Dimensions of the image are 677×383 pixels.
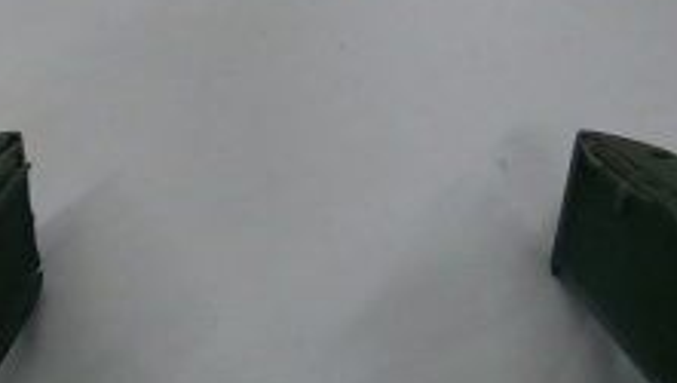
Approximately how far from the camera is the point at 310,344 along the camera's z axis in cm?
9.9

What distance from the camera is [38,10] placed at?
0.392 ft

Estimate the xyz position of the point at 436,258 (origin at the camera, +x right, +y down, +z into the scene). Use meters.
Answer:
(0.015, 0.010, 0.107)

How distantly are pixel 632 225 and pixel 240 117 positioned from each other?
0.205 ft

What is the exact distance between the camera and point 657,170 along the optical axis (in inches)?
3.22

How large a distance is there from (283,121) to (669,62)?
71 mm

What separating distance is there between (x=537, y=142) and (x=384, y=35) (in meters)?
0.033

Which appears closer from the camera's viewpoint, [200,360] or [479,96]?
[200,360]

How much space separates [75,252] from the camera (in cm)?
10.1

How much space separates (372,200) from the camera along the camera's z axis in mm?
110

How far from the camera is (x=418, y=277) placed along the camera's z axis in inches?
4.13

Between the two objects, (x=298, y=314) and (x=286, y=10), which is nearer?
(x=298, y=314)

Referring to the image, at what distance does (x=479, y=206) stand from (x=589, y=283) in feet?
0.082

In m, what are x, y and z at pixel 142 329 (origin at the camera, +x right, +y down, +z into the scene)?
(-0.029, 0.021, 0.097)

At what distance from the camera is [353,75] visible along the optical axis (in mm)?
120

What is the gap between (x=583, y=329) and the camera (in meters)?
0.104

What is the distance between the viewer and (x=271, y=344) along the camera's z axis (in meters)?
0.098

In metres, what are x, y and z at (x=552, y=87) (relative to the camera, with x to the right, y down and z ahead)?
(0.037, -0.018, 0.123)

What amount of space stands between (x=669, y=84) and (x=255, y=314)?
84 mm

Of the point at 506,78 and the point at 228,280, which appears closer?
the point at 228,280
